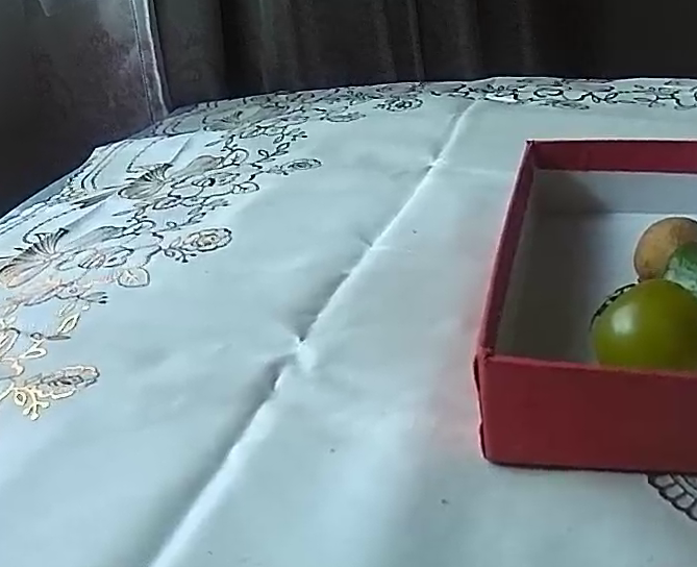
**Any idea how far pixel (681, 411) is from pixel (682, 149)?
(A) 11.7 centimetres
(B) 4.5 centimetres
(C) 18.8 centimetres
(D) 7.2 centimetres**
(C)

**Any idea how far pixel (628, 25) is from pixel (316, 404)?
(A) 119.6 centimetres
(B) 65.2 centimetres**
(A)

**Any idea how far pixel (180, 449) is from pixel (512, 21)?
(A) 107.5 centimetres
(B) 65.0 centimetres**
(A)

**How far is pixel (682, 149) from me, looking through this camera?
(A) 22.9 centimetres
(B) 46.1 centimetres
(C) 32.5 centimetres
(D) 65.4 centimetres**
(C)

